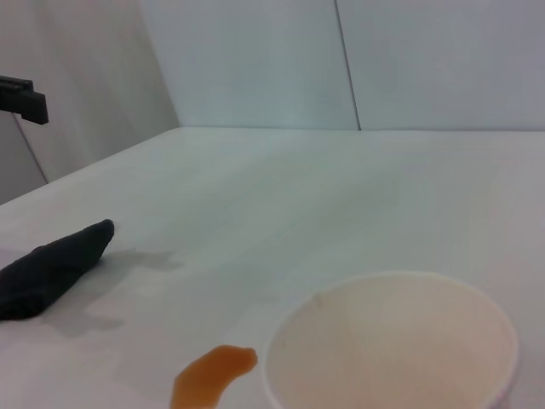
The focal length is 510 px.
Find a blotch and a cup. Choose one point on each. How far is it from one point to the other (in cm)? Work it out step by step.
Blotch: pixel (208, 375), depth ≈ 27.7 cm
Cup: pixel (392, 341), depth ≈ 26.3 cm
Offset in the image plane ≈ 9.8 cm
Depth offset = 27.7 - 26.3 = 1.4 cm
Distance = √(offset in the image plane² + depth offset²) = √(9.8² + 1.4²) = 9.9 cm
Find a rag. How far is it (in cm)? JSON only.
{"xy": [51, 268], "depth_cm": 40.7}
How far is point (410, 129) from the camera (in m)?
0.551
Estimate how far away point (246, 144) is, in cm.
65.8
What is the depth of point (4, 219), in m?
0.633
